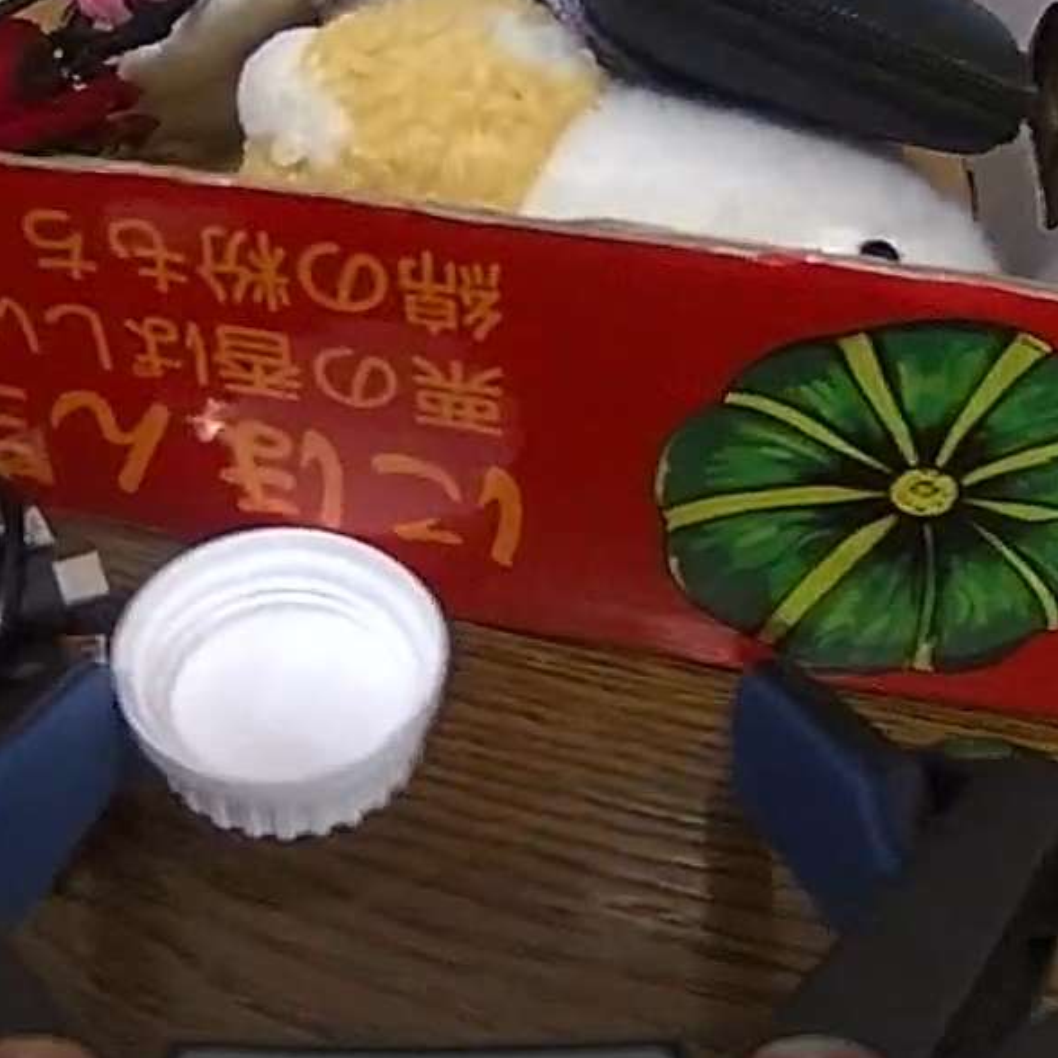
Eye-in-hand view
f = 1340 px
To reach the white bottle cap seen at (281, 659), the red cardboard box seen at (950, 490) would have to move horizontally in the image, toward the left.
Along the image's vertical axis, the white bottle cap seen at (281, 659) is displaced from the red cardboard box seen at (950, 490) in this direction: down.
